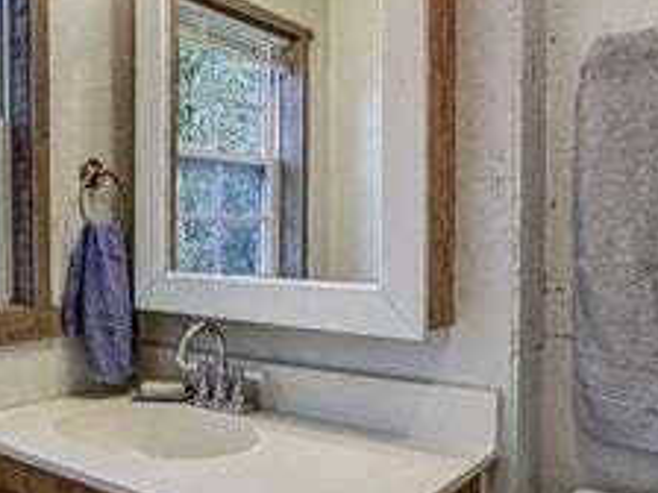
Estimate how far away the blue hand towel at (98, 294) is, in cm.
167.4
